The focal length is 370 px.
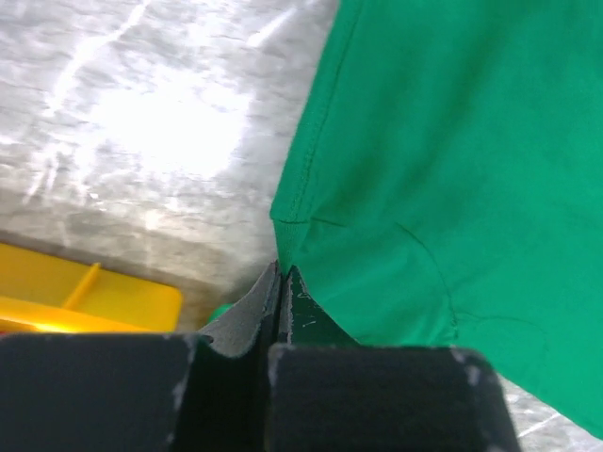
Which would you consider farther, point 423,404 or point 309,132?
point 309,132

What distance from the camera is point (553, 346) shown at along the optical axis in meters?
0.26

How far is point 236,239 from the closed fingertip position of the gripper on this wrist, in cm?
7.3

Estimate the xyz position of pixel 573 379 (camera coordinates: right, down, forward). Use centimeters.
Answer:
(21.2, 11.8, 28.3)

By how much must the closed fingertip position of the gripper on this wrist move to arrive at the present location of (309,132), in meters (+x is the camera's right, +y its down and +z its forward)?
(0.011, -0.065, 0.033)

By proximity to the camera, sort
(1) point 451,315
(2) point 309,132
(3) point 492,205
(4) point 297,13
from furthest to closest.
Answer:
1. (1) point 451,315
2. (3) point 492,205
3. (2) point 309,132
4. (4) point 297,13

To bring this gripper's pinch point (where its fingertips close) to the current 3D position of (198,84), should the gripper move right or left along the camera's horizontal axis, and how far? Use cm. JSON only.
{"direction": "left", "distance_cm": 4.2}

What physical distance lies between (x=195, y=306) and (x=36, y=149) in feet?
0.41

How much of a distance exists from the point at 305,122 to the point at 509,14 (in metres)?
0.10

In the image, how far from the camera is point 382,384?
1.22 inches

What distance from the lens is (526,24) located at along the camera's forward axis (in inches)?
6.33

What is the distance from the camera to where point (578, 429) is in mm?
325

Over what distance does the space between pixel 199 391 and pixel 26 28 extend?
0.19 m

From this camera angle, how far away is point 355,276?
0.22 meters

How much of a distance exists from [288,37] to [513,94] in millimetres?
110

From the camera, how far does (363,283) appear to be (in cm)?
22.3

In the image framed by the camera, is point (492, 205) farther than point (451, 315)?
No

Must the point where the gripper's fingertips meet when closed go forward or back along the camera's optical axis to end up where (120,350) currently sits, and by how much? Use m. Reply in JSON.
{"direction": "back", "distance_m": 0.116}

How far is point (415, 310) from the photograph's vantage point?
237mm

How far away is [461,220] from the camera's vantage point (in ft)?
0.68

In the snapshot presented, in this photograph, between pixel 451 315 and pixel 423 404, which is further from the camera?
pixel 451 315

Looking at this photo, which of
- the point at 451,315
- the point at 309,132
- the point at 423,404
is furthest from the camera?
the point at 451,315

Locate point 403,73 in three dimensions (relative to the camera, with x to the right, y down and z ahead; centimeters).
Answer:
(4.8, -7.1, 16.9)

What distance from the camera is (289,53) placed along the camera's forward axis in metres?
0.17

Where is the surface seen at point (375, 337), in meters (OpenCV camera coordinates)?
(0.050, 0.073, 0.246)

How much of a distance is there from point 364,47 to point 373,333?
17.2cm

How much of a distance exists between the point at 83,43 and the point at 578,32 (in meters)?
0.22
